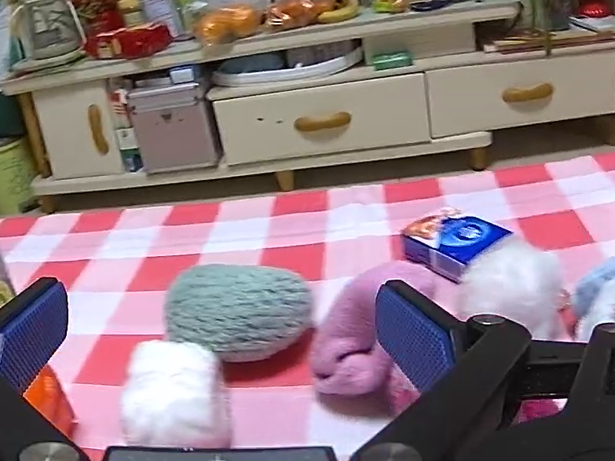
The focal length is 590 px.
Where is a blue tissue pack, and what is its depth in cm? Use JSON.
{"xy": [445, 239], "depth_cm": 38.3}
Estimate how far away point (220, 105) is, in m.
1.457
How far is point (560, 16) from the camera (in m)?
1.302
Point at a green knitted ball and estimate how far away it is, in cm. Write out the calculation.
Position in the image: (245, 314)
Endpoints: (166, 310), (311, 316)
Span in the image = √((311 - 166)² + (316 - 310)²) = 145 px
True span ≈ 8.7 cm
Distance = focal length × true span / span in the image = 590 × 8.7 / 145 = 35.4 cm
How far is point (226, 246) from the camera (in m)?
0.497
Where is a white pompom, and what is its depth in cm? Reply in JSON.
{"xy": [175, 403], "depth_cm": 27.1}
